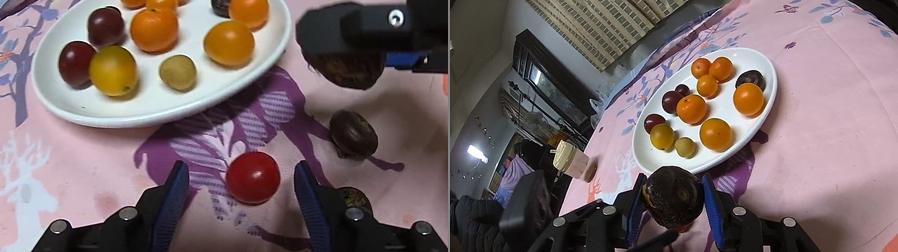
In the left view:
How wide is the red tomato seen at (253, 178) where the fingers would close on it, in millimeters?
About 31 mm.

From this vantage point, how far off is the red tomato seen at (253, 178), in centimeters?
About 12.6 cm.

